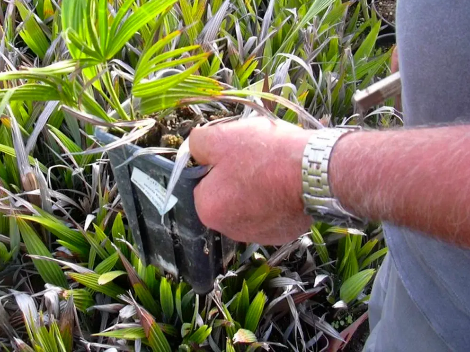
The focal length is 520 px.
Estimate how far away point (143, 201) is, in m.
0.684
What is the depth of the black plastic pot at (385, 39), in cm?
178.1
